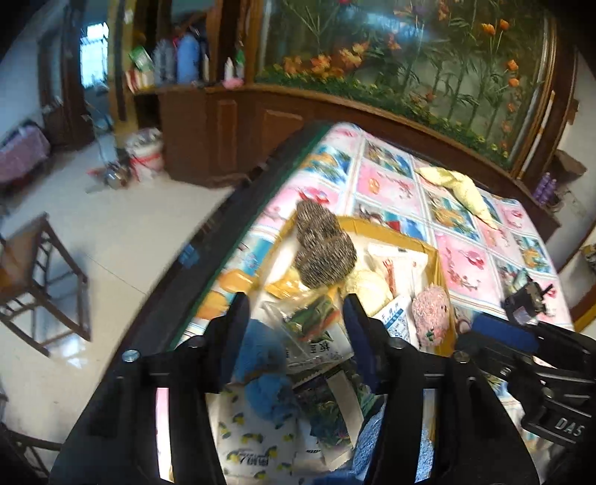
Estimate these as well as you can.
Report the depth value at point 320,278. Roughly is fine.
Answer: About 18 centimeters
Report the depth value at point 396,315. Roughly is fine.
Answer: About 17 centimeters
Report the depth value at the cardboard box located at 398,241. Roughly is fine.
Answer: About 25 centimeters
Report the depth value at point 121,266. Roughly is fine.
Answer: About 101 centimeters
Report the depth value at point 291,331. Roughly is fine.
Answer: About 15 centimeters
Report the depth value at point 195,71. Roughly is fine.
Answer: About 107 centimeters
